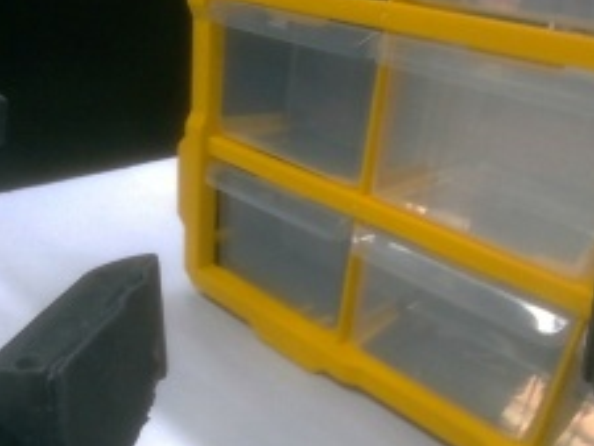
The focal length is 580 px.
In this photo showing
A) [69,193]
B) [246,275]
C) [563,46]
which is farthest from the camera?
[69,193]

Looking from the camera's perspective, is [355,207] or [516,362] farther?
[355,207]

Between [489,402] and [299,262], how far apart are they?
0.137 meters

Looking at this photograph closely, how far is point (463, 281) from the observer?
0.861 feet

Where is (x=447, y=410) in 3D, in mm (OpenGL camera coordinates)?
(79, -98, -292)

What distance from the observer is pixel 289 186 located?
1.082 feet

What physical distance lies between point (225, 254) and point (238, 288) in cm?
2.9

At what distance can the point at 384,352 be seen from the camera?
321 millimetres

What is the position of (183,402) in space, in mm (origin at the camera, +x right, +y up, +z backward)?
(-63, -100, -317)

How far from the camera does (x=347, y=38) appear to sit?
27.4 centimetres

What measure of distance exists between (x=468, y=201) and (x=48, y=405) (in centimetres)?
22.8

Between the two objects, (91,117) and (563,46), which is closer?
(563,46)

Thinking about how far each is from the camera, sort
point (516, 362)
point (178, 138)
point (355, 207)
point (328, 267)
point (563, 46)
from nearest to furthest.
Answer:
point (563, 46)
point (516, 362)
point (355, 207)
point (328, 267)
point (178, 138)

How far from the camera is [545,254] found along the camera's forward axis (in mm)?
241

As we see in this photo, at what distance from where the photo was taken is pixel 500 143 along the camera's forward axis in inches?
9.73

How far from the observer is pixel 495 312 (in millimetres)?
252

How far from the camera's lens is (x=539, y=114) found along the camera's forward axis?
233 millimetres

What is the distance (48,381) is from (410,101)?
0.778 ft

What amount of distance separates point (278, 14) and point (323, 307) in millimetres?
168

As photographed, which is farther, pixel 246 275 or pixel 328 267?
pixel 246 275

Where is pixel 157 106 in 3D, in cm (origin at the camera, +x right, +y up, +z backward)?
(-15.5, 12.9, -65.0)

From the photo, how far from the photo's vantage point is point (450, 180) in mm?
267
